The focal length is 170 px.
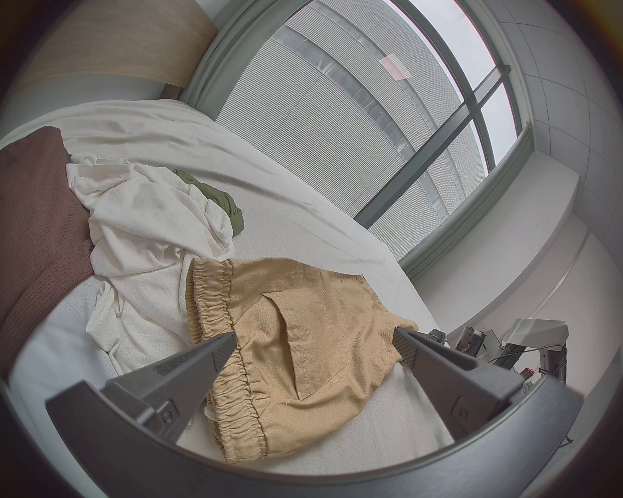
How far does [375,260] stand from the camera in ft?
2.57

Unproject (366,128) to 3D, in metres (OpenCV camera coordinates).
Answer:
(0.393, -0.863, 1.004)

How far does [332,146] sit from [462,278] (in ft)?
6.03

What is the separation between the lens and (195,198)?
207 millimetres

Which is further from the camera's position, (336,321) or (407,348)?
(336,321)

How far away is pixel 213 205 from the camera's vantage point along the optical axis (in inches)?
8.94

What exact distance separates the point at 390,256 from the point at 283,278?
1.26m

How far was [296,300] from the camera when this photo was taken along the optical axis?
205 mm

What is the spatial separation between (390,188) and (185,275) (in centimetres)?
148.9

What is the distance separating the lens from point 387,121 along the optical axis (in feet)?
3.22

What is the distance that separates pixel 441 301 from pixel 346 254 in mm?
1695

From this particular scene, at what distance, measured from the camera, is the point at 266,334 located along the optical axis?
0.458 ft

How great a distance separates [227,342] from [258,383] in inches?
2.42

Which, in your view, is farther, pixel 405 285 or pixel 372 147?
pixel 372 147

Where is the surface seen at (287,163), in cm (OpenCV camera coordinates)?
(-16.1, -58.6, 107.3)

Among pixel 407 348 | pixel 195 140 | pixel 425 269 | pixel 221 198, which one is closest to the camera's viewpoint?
pixel 407 348

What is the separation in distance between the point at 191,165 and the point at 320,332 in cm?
42.1

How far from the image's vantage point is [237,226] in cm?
27.2

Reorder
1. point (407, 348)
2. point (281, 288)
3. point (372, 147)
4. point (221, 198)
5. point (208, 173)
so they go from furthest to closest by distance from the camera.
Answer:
point (372, 147) → point (208, 173) → point (221, 198) → point (281, 288) → point (407, 348)

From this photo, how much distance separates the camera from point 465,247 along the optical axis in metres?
1.47

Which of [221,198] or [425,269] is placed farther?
[425,269]

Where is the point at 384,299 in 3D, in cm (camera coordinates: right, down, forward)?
(25.1, 17.1, 53.0)

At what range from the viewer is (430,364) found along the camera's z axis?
0.176ft
